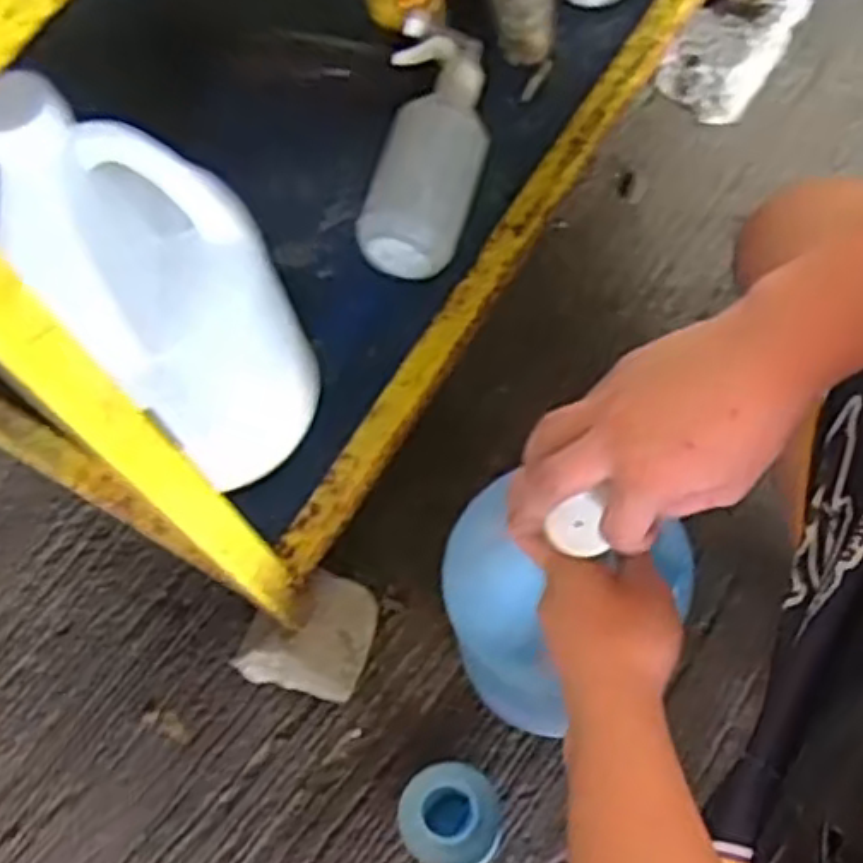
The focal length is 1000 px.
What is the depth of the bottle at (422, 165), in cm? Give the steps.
Endpoints: (452, 28), (398, 279)
Actual size ≈ 19.3 cm
Size in the image = √((452 − 398)² + (279 − 28)²) = 257 px
Distance from the camera = focal length × actual size / size in the image = 1000 × 19.3 / 257 = 75.1 cm
